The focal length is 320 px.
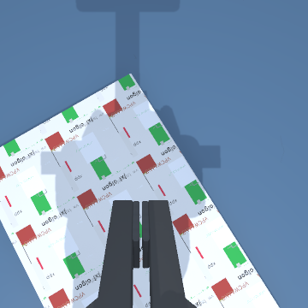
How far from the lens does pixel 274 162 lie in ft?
0.885

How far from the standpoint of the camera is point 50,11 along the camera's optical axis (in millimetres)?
285

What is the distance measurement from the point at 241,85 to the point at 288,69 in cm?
4.3

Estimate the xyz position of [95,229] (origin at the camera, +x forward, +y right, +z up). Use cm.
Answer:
(24.4, -4.6, -5.9)

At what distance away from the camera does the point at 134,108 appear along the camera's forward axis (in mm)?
262

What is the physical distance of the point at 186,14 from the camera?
0.953 ft

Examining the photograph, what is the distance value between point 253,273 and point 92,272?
0.121 m

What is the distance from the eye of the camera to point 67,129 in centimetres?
25.7

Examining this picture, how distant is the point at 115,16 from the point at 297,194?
220 millimetres

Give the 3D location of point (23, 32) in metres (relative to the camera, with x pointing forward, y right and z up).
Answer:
(0.281, -0.120, 0.112)

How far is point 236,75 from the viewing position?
282 mm

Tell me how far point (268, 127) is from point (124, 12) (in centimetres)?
16.4

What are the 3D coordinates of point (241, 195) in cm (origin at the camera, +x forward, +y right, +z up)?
(26.4, 7.1, -3.4)

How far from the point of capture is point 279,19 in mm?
293

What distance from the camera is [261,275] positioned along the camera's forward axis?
0.253m

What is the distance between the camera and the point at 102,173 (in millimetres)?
252
